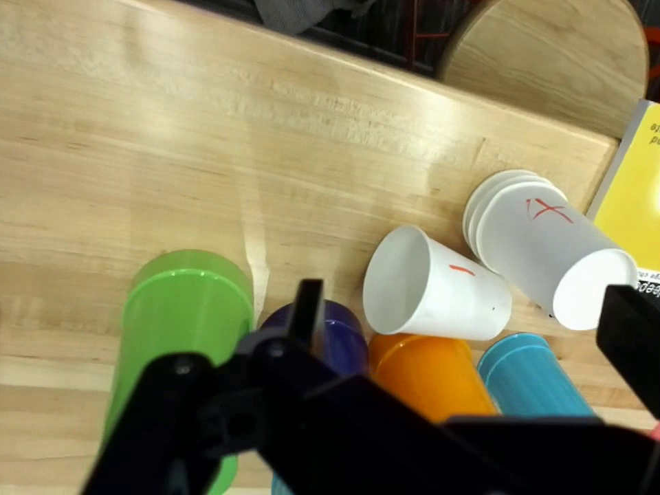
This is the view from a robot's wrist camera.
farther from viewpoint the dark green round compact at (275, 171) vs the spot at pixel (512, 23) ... not in view
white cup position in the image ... (455, 291)
